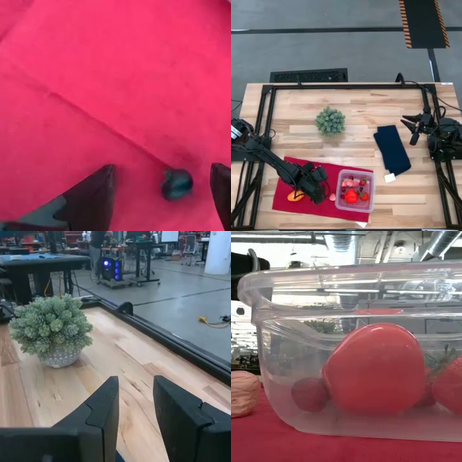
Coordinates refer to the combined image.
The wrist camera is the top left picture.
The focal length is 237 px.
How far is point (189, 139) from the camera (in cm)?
11.5
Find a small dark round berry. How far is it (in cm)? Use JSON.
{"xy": [177, 184], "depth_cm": 10.7}
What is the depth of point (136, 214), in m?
0.11
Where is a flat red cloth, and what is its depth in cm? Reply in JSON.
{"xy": [49, 95], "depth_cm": 10.4}
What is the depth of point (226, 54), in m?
0.12
